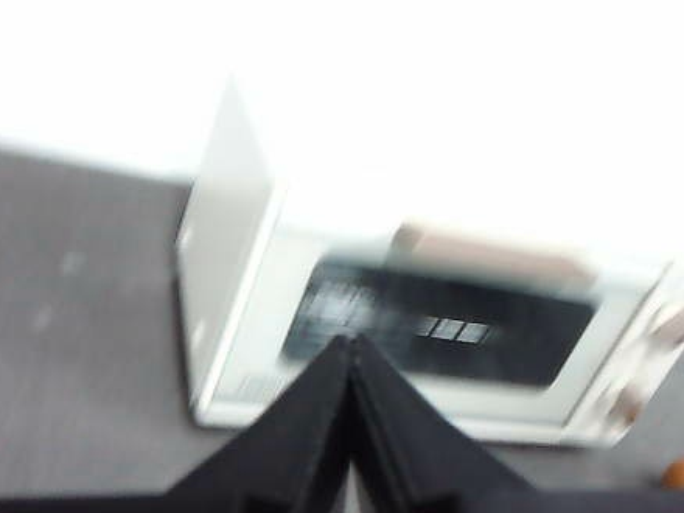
Camera distance of the oven at (431, 325) in m? Roughly is fine. Digits only.
Answer:
0.47
Estimate the camera's range to pixel (164, 316). (Unit: m) Roughly is fine. Digits only.
Answer:
0.57
Of pixel (409, 48) and pixel (271, 277), is the latter farther from the camera? (Y/N)
Answer:
N.
Looking at this photo, what's the depth of pixel (518, 285) in m? Roughly is fine. Digits only.
Answer:
0.47
